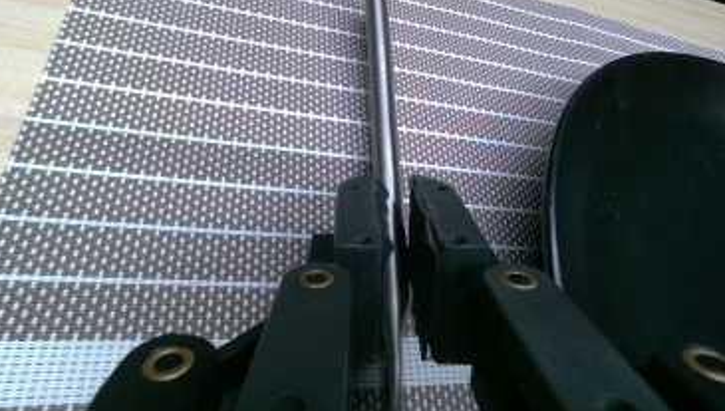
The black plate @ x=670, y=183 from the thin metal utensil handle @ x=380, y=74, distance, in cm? 11.1 cm
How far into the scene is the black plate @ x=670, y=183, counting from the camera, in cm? 15.1 cm
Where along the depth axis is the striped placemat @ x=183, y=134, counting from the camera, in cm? 11.0 cm
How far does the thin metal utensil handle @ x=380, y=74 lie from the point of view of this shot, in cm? 12.2 cm
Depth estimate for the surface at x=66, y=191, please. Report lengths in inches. 3.7 in
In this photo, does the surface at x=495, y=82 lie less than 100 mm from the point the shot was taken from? no
